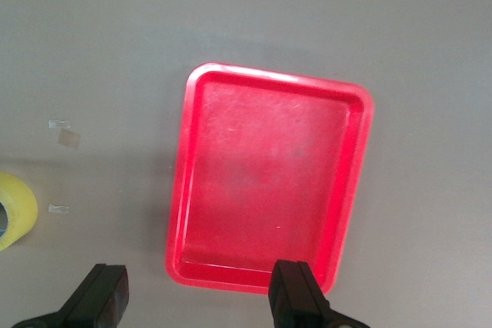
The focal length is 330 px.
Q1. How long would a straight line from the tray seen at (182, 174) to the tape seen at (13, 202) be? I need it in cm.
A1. ~23.8 cm

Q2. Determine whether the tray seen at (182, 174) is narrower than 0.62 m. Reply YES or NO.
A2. YES

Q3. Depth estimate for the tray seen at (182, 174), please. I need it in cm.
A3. ~46.8 cm

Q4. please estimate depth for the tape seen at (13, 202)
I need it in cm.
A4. ~45.1 cm

